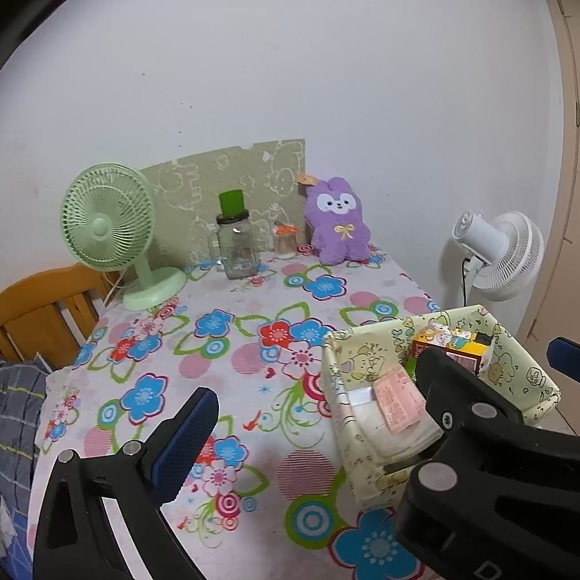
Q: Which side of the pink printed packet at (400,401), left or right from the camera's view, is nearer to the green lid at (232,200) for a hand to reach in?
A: left
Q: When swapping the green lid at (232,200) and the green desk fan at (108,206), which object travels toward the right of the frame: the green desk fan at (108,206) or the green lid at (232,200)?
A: the green desk fan
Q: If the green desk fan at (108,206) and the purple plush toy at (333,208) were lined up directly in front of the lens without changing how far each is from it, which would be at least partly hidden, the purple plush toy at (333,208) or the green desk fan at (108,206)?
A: the purple plush toy
